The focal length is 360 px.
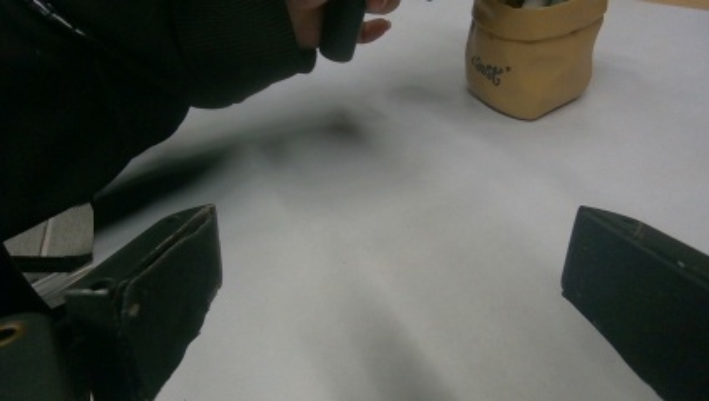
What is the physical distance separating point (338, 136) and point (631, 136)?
196 millimetres

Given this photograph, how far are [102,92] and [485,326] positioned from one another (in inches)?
9.68

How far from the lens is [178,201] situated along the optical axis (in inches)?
11.17

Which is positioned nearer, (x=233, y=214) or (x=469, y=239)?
(x=469, y=239)

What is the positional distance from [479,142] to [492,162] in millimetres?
22

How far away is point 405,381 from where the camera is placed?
0.512 ft

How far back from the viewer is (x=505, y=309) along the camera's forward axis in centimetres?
16.7

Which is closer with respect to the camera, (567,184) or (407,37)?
(567,184)

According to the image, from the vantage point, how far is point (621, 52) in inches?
11.01

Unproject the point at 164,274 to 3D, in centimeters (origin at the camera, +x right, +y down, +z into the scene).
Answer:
(-3.4, 1.3, 6.5)

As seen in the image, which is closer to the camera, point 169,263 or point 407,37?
point 169,263

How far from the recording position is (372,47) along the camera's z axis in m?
0.388

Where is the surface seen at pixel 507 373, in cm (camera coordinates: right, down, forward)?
(6.3, 7.2, 14.9)

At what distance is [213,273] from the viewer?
0.271 ft

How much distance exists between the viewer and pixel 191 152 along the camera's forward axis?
12.93 inches

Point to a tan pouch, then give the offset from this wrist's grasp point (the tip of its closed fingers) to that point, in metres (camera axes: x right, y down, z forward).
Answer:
(537, 57), offset (0.101, -0.092, 0.104)

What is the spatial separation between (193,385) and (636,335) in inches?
7.22

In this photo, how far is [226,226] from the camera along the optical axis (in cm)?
25.1
